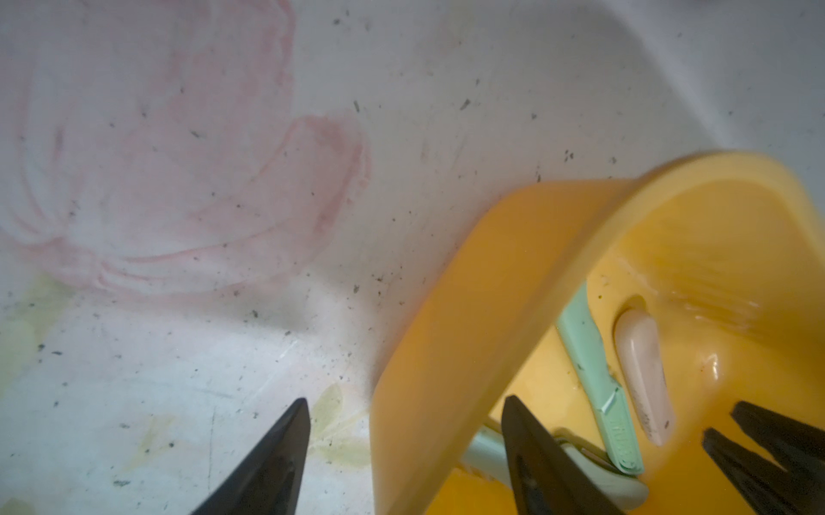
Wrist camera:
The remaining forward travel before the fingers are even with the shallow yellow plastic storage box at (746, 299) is 5.7 centimeters.
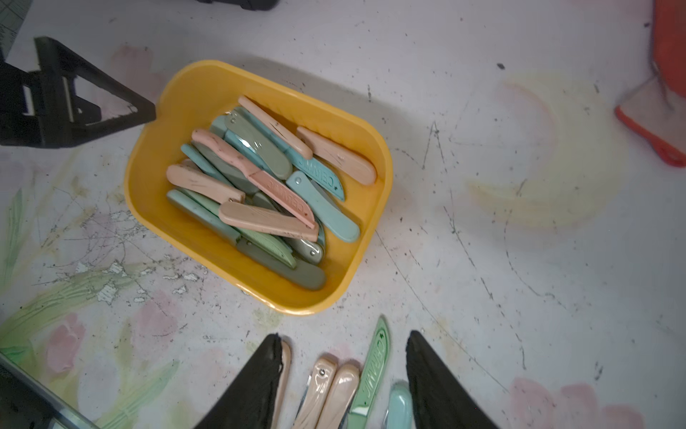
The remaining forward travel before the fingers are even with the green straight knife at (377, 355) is 8.8 centimeters.
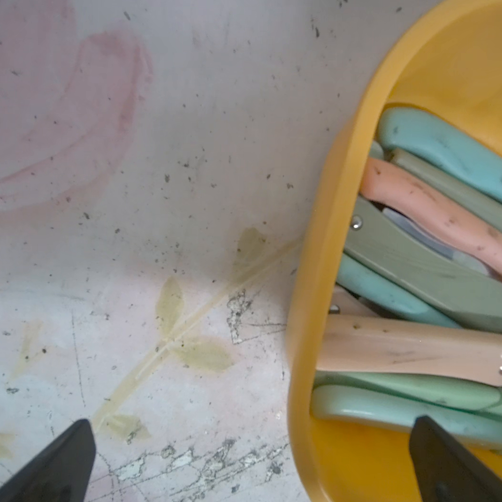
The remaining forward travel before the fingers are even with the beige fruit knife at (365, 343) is 3.4 centimeters.
